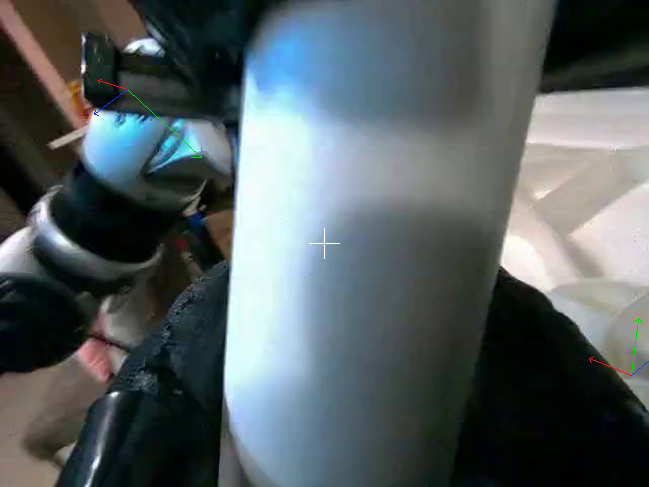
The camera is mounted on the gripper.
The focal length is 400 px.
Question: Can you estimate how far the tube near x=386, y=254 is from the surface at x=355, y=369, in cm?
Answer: 1.8 cm

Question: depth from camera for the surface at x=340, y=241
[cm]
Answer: 5.3 cm

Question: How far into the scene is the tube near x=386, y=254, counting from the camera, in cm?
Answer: 5.3 cm

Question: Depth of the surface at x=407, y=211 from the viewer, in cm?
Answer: 5.2 cm

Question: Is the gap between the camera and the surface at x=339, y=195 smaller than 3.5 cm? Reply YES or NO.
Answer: NO

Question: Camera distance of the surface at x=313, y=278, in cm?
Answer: 5.5 cm

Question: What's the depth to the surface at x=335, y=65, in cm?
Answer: 4.8 cm

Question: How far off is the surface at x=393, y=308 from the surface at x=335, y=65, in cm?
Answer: 3.2 cm

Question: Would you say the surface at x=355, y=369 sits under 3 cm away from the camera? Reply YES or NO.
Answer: NO

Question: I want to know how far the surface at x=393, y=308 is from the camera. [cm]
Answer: 5.5 cm

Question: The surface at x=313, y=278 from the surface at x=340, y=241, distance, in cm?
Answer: 0.6 cm

